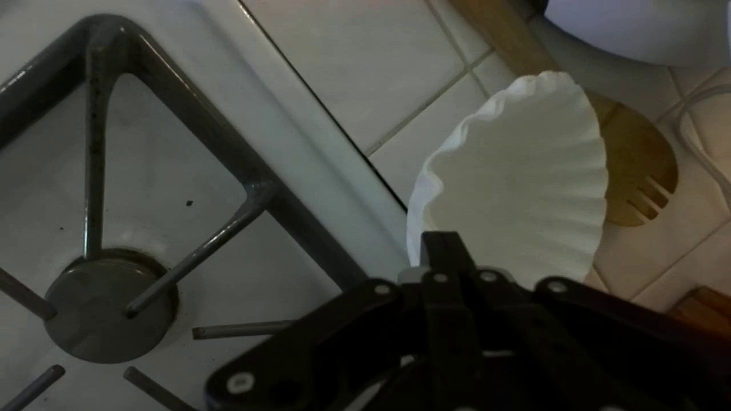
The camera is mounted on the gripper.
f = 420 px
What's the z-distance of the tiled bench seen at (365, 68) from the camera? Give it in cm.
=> approx. 23.6 centimetres
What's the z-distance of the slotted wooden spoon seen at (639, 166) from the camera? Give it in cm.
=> approx. 28.6 centimetres
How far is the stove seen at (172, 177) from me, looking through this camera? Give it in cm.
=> approx. 26.0 centimetres
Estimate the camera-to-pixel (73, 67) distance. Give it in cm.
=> approx. 20.3 centimetres
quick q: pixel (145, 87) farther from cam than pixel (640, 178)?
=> no
